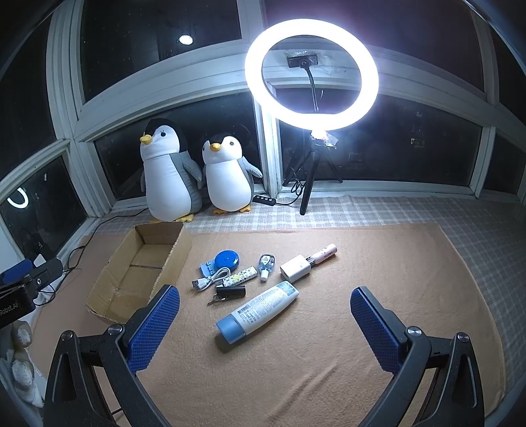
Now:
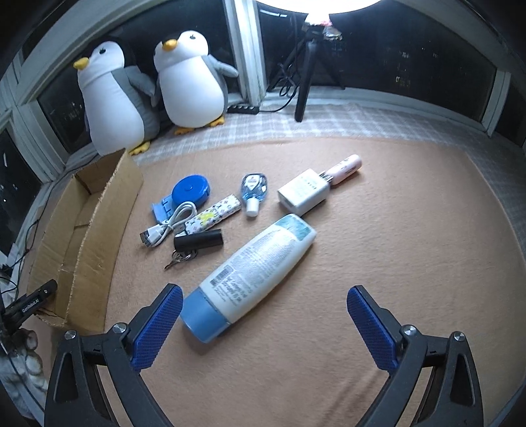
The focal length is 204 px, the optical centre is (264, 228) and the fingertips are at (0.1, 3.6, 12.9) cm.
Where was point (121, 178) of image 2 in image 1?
[180, 243]
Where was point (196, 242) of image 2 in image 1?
[229, 291]
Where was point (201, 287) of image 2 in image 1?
[232, 314]
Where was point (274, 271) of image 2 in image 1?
[272, 309]
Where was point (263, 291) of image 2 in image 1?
[265, 319]
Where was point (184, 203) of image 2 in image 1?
[223, 268]
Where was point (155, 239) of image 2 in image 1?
[202, 286]
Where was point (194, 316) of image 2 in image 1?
[227, 328]
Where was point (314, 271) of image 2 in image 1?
[295, 313]
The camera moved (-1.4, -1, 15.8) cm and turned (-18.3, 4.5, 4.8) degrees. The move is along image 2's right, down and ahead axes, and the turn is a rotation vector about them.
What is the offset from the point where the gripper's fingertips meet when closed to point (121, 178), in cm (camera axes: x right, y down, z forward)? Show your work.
Match in image 1: (180, 243)
Lens distortion: too large to triangulate
Depth ≈ 22.1 cm
Right of the camera ≈ -19.4 cm
Down from the camera ≈ -6.7 cm
Offset = (right, down, depth) - fingertips = (-19.4, -6.7, 22.1) - (0.1, 3.6, 12.9) = (-19.5, -10.3, 9.2) cm
Between the fingers? no
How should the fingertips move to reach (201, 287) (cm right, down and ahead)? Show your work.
Match in image 1: (232, 314)
Lens distortion: too large to triangulate
Depth ≈ 16.0 cm
Right of the camera ≈ -5.2 cm
Down from the camera ≈ 5.0 cm
Offset = (right, down, depth) - fingertips = (-5.2, 5.0, 16.0) - (0.1, 3.6, 12.9) = (-5.3, 1.4, 3.1) cm
Between the fingers? no
